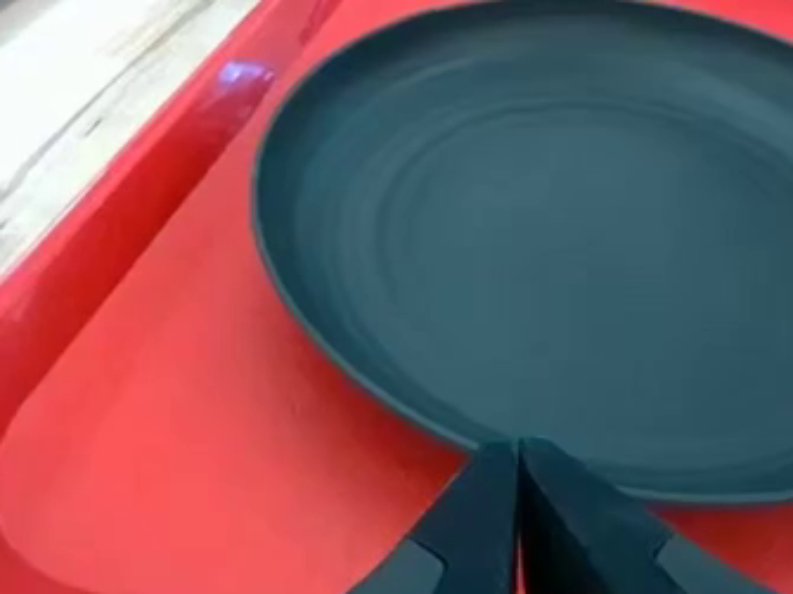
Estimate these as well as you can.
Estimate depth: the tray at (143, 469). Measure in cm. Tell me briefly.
22.0 cm or so.
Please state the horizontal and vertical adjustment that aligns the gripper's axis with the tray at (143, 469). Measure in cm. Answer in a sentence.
Move 9.7 cm left and 5.5 cm down.
